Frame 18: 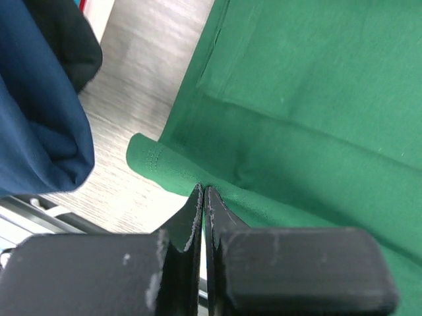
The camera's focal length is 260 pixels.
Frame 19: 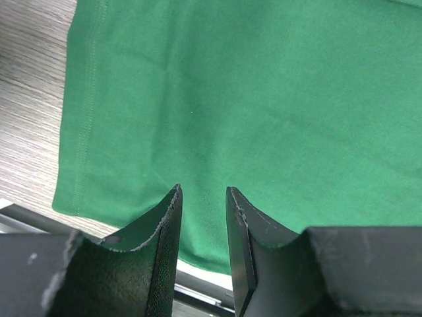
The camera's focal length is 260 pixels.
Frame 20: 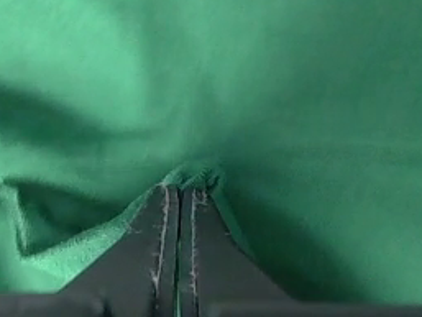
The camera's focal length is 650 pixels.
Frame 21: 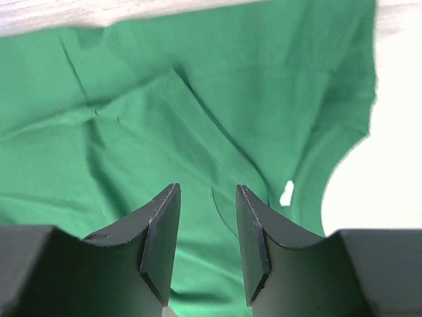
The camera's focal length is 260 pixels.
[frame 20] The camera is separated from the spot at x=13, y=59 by 18.8 cm.
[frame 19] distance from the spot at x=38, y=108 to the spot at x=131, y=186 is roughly 10.1 cm
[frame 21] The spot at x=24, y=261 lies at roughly 3.2 cm from the camera.
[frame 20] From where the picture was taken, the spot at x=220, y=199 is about 16.5 cm away.
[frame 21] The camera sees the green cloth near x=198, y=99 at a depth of 25.6 cm.
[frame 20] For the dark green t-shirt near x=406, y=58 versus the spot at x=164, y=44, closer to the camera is the dark green t-shirt near x=406, y=58.
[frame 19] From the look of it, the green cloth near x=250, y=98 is 19.3 cm from the camera.
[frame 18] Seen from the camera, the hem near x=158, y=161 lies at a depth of 16.3 cm.
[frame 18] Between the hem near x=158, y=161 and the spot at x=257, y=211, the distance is 7.3 cm.
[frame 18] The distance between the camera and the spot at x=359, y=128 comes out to 21.3 cm.
